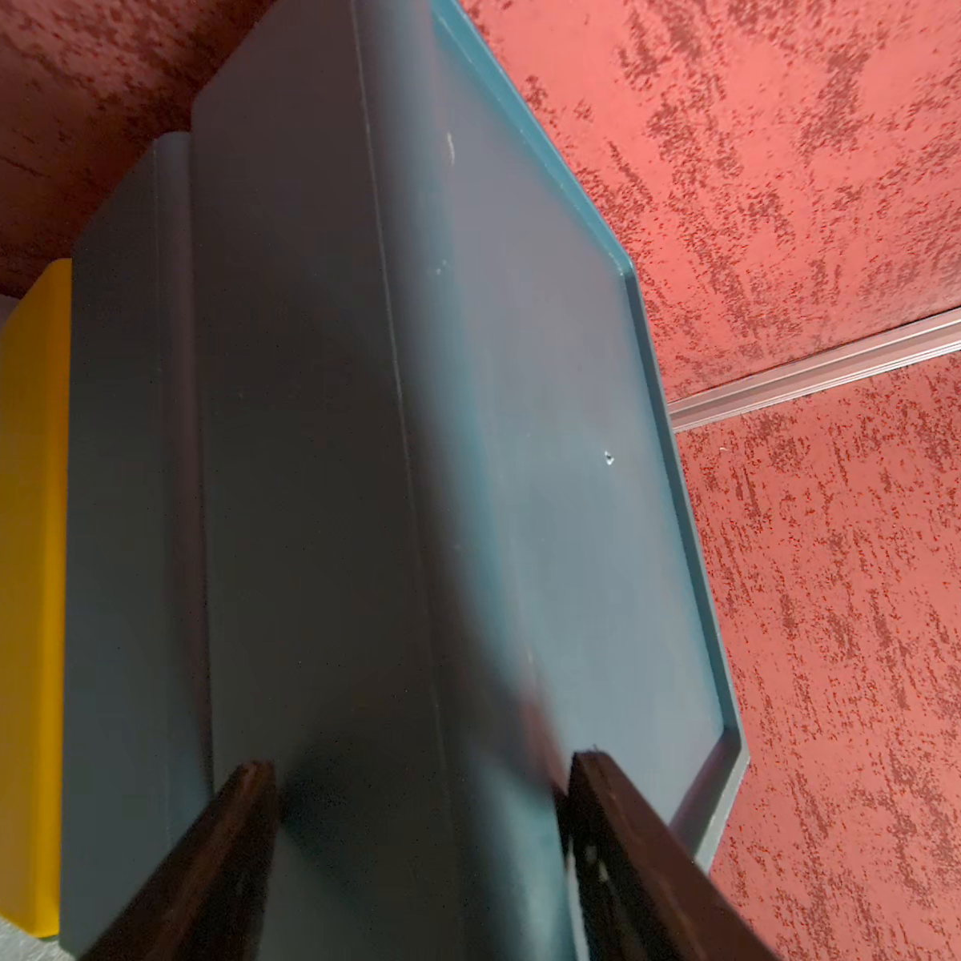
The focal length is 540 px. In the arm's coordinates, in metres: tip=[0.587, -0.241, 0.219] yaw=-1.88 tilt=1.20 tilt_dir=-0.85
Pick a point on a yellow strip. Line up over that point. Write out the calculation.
Yellow strip: pixel (15, 829)
Going straight down, the gripper lands at: (423, 781)
Offset right in the image ≈ -0.011 m
Offset up in the image ≈ -0.015 m
Image right, in the arm's axes = (cos(yaw), sin(yaw)) = (cos(-1.88), sin(-1.88)) = (-0.304, -0.953)
Image up, in the arm's axes = (-sin(yaw), cos(yaw)) = (0.953, -0.304)
Move = offset right · image right + offset up · image up = -0.011 · (-0.304, -0.953) + (-0.015) · (0.953, -0.304) = (-0.011, 0.015) m
Goal = tip + move = (0.587, -0.241) + (-0.011, 0.015) = (0.576, -0.226) m
Length of the move = √((-0.011)² + 0.015²) = 0.019 m
Lined up before moving (within 0.02 m)? 0.019 < 0.02, so yes
